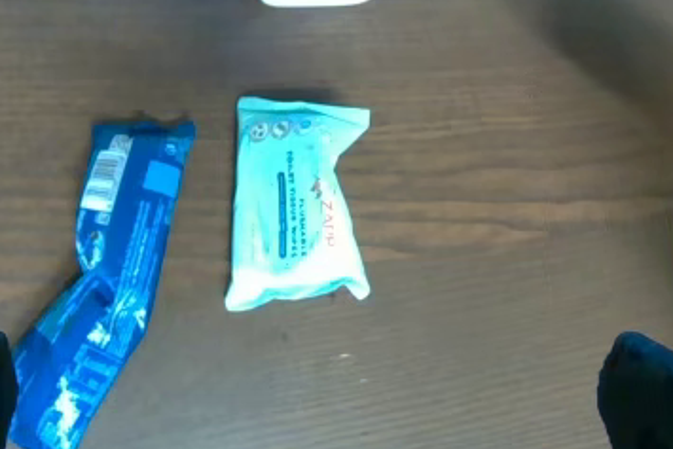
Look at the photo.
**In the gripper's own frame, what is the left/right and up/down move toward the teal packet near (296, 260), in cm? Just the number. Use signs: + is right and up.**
[-0.4, -13.4]

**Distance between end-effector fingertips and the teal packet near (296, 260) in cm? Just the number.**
24.8

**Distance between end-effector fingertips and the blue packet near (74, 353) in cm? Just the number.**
24.8

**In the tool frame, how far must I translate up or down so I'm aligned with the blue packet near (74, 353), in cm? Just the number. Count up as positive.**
-15.3

